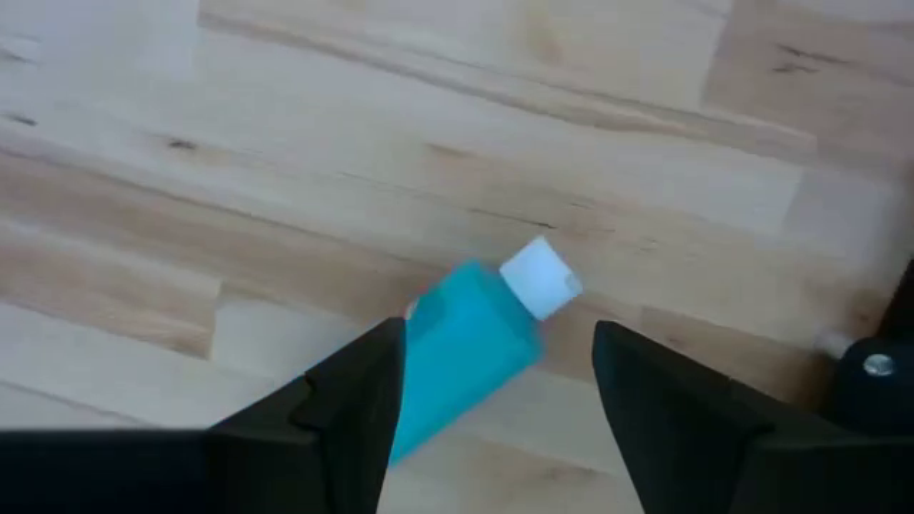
Query: Give the depth of the smaller teal bottle at column 474, row 343 relative to the camera. No need to be exact. Say it as you would aloud.
Result: Nineteen centimetres.
Query: I need the width of the white cap at column 540, row 279. No need to be exact. Say it as you would aloud.
Result: Three centimetres.
Query: Where along the depth axis is the white cap at column 540, row 279, counting from the camera? No need to be exact. Say it as you would aloud.
Result: Twenty-one centimetres.
Query: I'm wondering how far the smaller teal bottle at column 474, row 343 is from the white cap at column 540, row 279. No need to be exact. Say it as you would aloud.
Result: Five centimetres.
